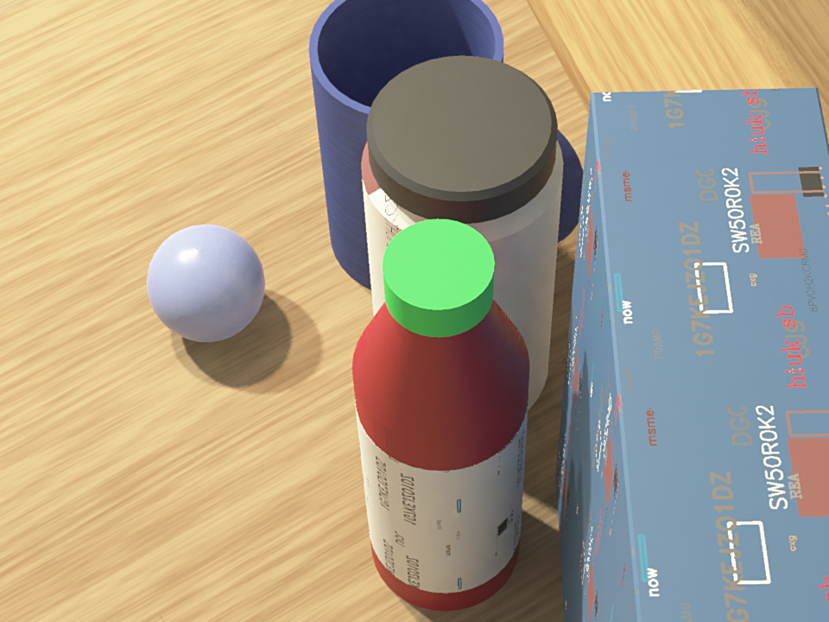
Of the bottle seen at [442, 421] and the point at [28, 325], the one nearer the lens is the bottle seen at [442, 421].
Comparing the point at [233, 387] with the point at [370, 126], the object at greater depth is the point at [233, 387].
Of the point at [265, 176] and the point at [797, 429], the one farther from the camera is the point at [265, 176].
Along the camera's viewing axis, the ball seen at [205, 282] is 59 cm out.
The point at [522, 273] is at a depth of 52 cm.
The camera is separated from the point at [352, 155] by 57 cm.
